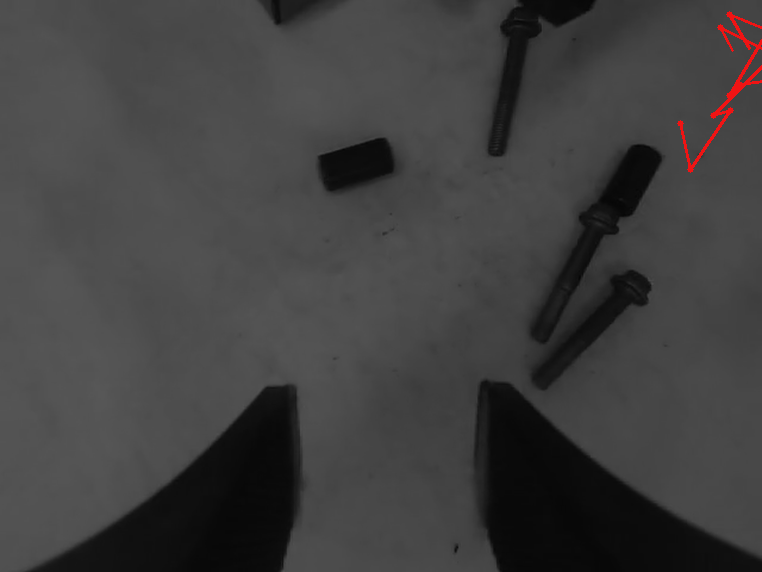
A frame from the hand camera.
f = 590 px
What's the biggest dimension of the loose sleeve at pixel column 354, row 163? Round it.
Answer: 4 cm
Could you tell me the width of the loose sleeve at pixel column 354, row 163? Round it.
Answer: 2 cm
